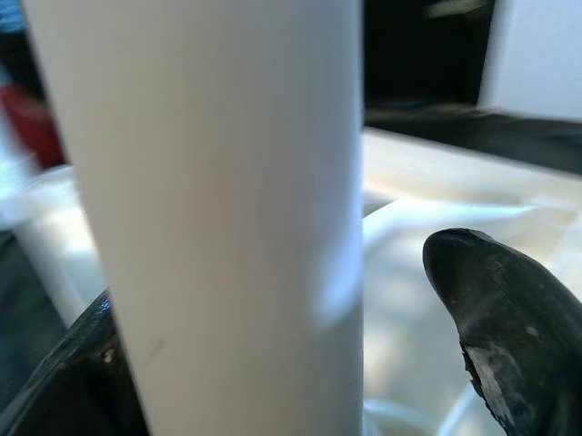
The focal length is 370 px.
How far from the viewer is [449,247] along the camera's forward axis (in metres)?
0.083

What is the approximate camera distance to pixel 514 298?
6.4 cm

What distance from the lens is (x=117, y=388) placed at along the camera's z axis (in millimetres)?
62

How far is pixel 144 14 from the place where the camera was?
3.7cm

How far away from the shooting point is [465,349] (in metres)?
0.079

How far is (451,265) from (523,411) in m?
0.030

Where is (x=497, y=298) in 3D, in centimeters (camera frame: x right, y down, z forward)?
(3.7, 1.6, 6.6)

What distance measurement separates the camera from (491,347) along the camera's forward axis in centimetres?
6.7

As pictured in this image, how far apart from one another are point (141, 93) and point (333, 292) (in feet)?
0.133

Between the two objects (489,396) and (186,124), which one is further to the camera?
(489,396)

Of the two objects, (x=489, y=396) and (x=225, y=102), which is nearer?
(x=225, y=102)

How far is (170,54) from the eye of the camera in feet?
0.126

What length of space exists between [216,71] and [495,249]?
0.062 metres

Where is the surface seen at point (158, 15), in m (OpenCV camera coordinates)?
(-0.014, -0.020, 0.037)

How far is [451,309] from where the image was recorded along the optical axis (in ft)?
0.278

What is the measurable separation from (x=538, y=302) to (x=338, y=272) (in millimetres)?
33

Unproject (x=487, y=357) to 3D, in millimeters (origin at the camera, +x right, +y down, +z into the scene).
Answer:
(36, 27, 68)

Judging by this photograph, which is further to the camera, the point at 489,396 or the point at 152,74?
the point at 489,396

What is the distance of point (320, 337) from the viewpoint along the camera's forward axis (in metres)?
0.059
